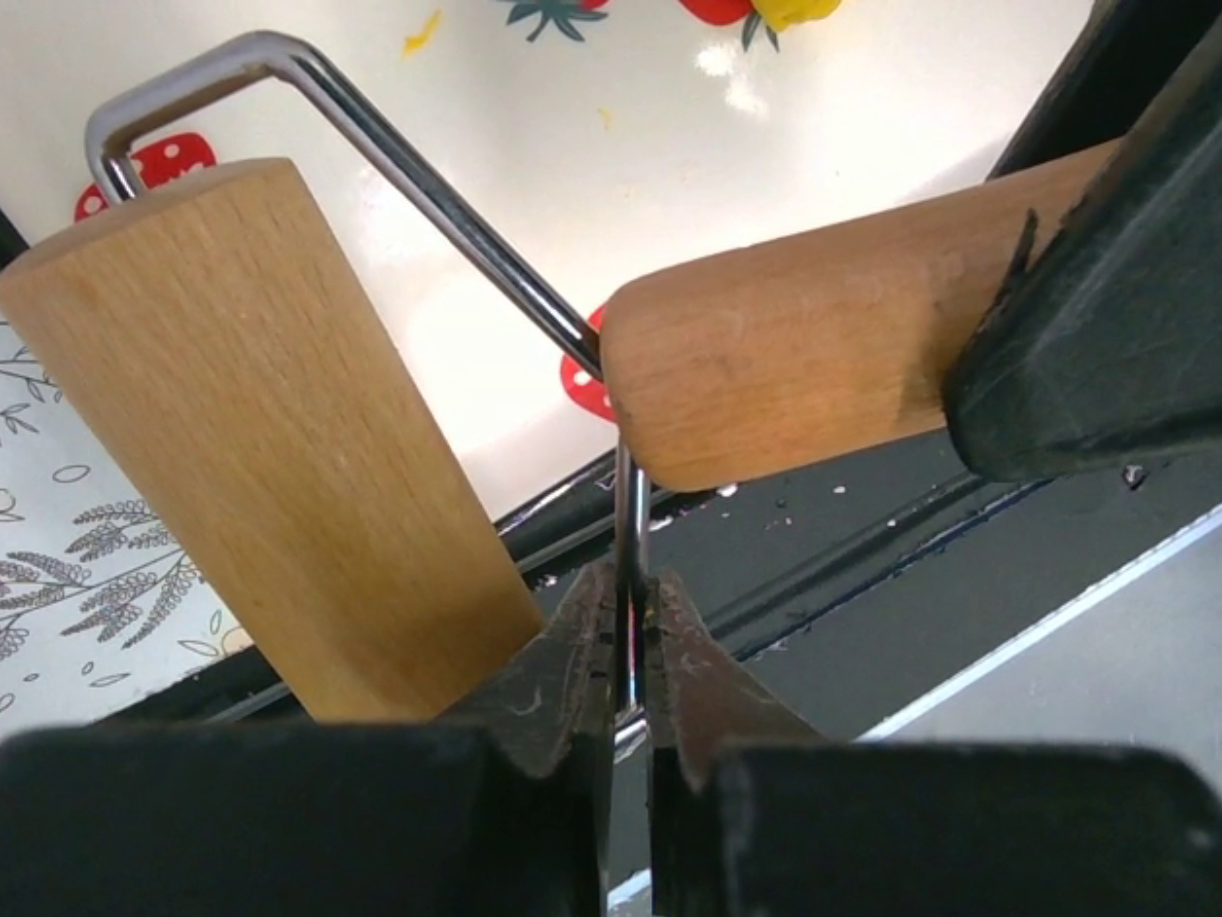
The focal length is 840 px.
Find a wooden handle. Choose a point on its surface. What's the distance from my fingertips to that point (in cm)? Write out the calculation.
Where the fingertips would meet: at (627, 582), depth: about 14.9 cm
Wooden handle: at (185, 306), depth: about 9.3 cm
Forward = object depth - fingertip depth = 9.3 - 14.9 = -5.6 cm
Right of the fingertips: about -4.9 cm
Down from the fingertips: about -3.8 cm
Distance = sqrt(forward^2 + right^2 + down^2) = sqrt((-5.6)^2 + (-4.9)^2 + (-3.8)^2) = 8.4 cm
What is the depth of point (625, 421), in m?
0.101
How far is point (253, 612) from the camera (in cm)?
11.1
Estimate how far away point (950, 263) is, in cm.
9.1
